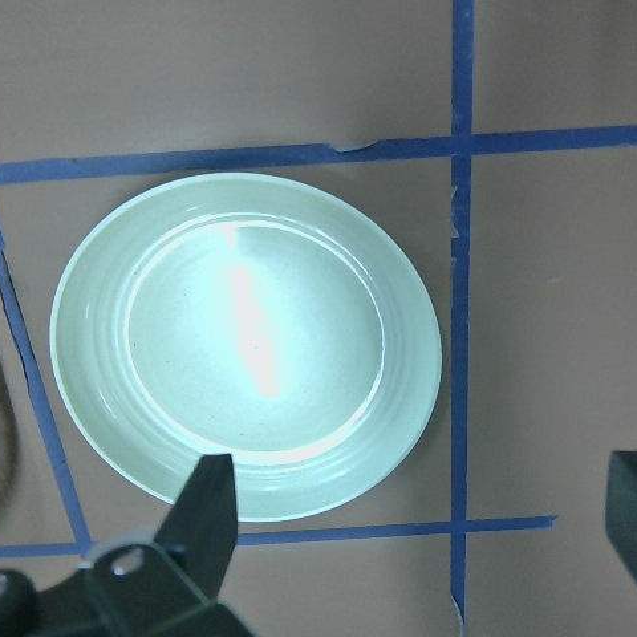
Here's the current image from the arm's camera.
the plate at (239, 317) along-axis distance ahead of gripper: 17.0 centimetres
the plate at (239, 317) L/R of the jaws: left
